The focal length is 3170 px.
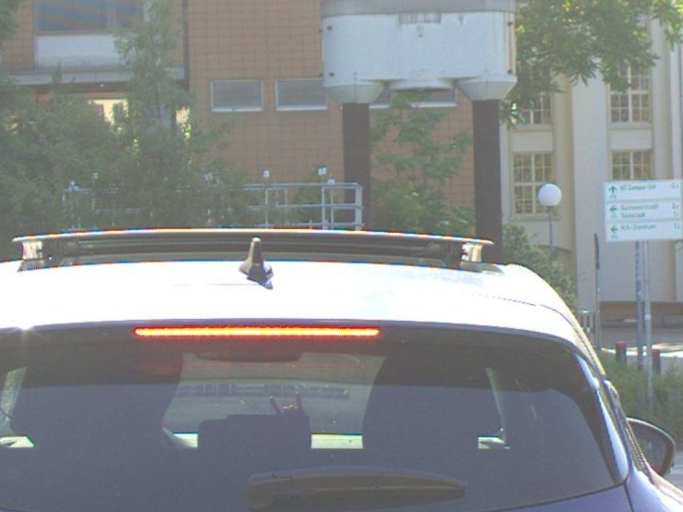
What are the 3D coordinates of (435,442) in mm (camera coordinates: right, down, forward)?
(151, 297, 5081)

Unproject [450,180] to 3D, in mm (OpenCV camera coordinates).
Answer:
(2303, -1588, 66936)

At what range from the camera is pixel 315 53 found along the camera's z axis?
7959cm

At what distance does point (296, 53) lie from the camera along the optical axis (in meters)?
79.6

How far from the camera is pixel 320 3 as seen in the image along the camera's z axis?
79.6 metres

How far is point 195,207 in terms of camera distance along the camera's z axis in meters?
41.1

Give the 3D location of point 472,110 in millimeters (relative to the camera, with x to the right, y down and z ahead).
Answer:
(2773, -3055, 67125)

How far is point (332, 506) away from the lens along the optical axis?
491 cm

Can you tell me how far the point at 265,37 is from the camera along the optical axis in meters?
79.6

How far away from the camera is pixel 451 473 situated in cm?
500

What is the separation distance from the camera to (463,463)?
5127 mm

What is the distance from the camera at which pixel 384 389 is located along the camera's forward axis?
502 centimetres
